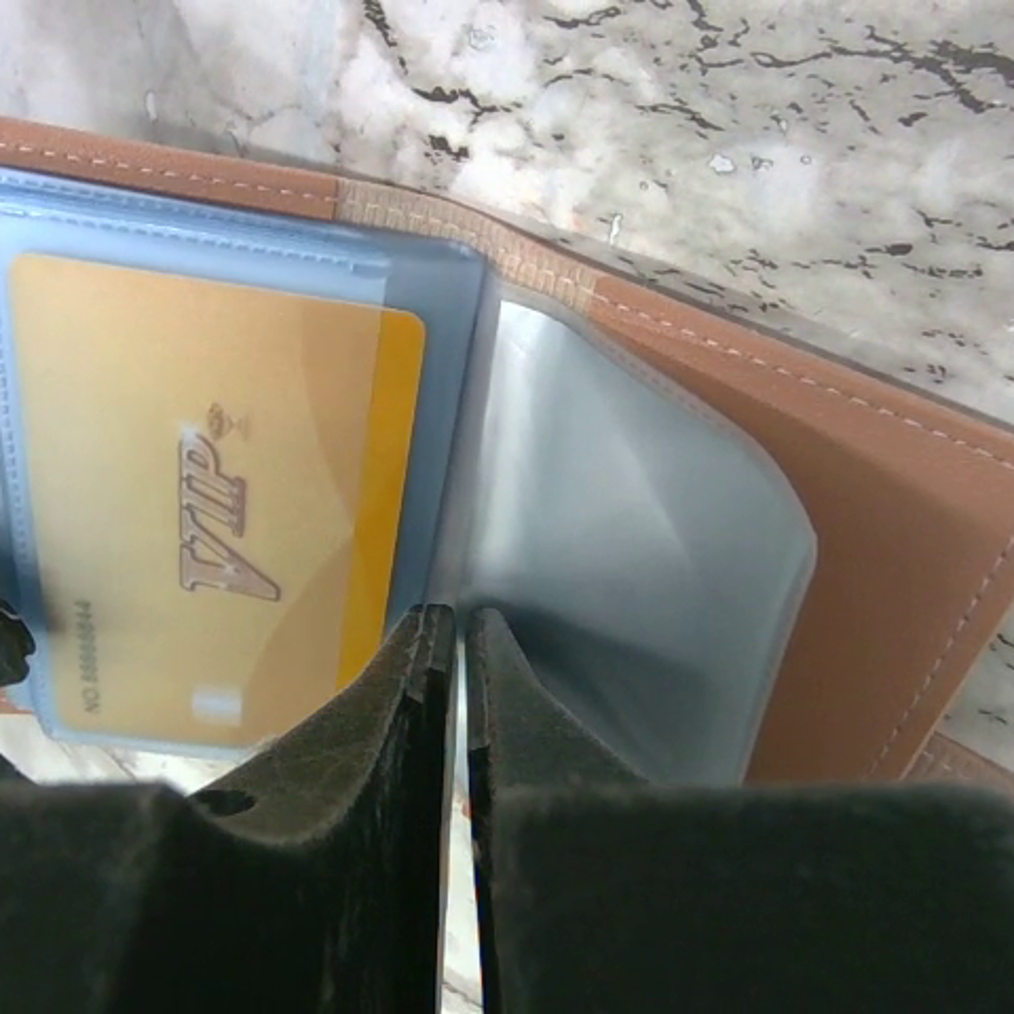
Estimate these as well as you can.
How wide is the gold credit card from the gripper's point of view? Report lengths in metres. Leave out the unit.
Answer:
0.055
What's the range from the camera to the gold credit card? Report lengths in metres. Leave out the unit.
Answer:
0.128
